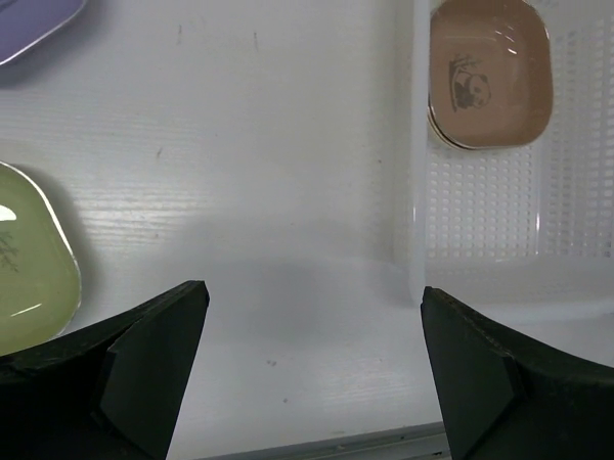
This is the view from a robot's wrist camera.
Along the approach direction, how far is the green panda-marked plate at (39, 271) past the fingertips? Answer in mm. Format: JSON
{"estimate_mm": 100}
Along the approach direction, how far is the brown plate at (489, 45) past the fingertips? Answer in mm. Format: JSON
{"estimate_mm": 325}
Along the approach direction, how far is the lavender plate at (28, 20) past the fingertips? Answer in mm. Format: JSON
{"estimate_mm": 242}
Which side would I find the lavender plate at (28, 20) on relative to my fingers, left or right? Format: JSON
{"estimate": "left"}
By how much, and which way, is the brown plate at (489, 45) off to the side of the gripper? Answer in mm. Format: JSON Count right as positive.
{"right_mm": 164}
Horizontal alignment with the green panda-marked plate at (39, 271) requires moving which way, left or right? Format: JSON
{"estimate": "left"}
